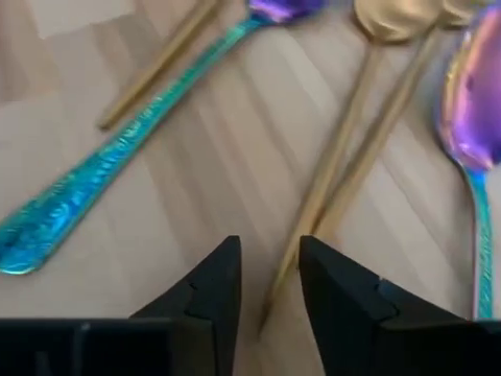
are your jaws left of the iridescent purple spoon @ 494,79?
yes
Relative to the iridescent purple spoon @ 494,79, tell me if the gold spoon @ 392,20 is right or left in the image.
left
From the gold spoon @ 392,20, which vertical direction in the image leads to the iridescent purple spoon @ 494,79? Say up or down.
down
